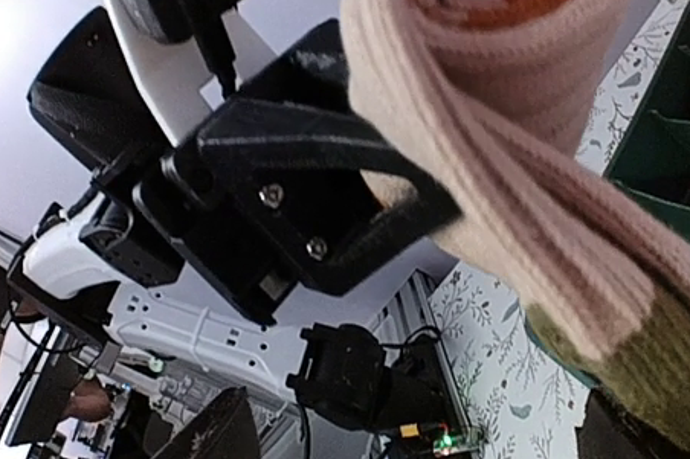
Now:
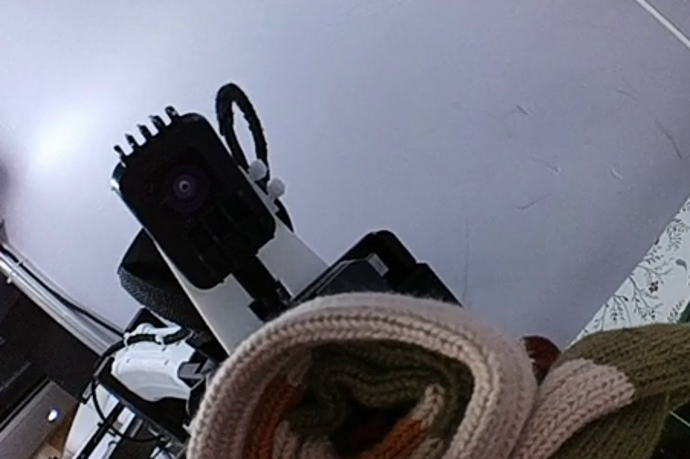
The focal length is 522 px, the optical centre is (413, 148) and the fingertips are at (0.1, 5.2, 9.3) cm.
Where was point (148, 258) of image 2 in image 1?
[70, 72]
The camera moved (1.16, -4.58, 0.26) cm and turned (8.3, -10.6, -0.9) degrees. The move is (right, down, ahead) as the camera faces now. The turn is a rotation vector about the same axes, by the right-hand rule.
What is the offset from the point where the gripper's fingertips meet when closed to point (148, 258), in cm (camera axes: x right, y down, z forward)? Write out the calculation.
Same point in image 1: (70, 72)
Lens distortion: too large to triangulate
Depth: about 21.6 cm
Right of the camera: about -12.2 cm
Down from the camera: about 5.1 cm
From the fingertips = (right, down, depth) - fingertips = (-12.2, 5.1, 21.6) - (0.1, 5.2, 9.3) = (-12.3, -0.1, 12.3) cm
Would the fingertips close on that exact spot? no
